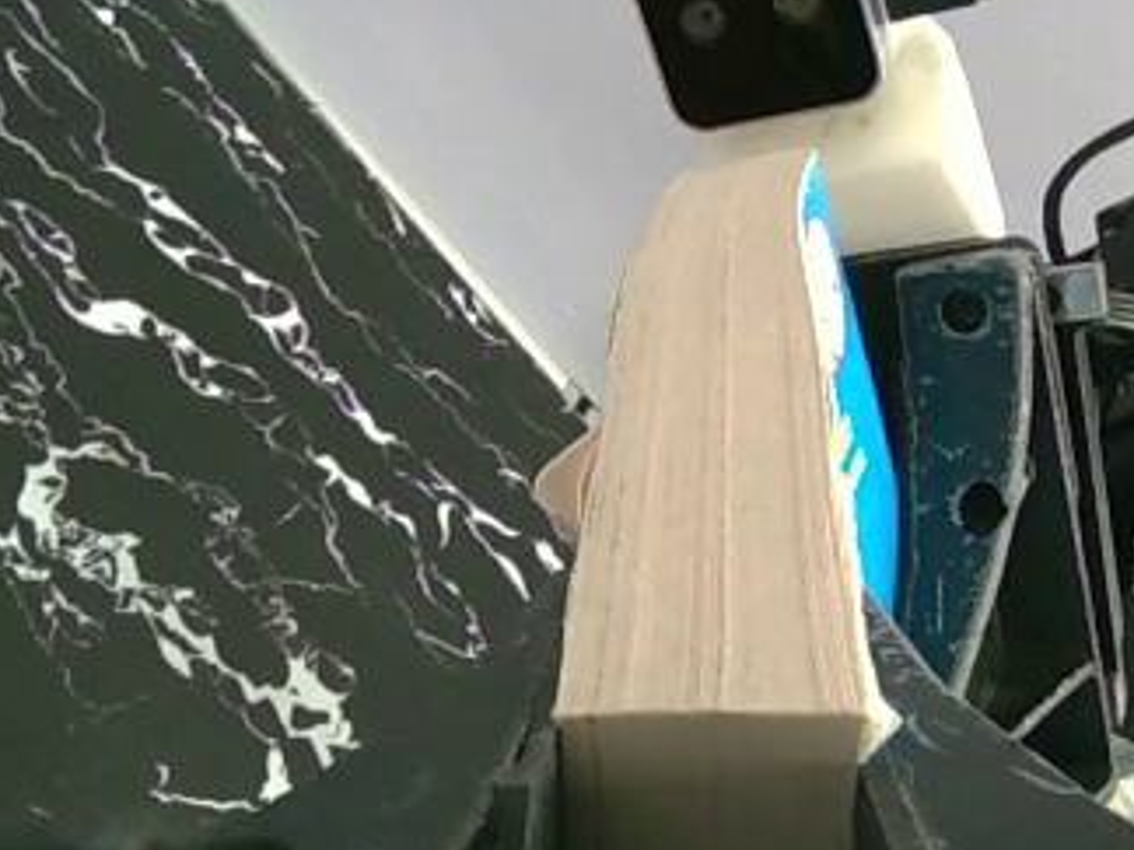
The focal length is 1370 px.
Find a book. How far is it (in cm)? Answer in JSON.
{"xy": [722, 715], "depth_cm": 9.5}
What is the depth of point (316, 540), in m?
0.522
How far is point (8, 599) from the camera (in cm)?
41.3
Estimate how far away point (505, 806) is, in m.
0.082
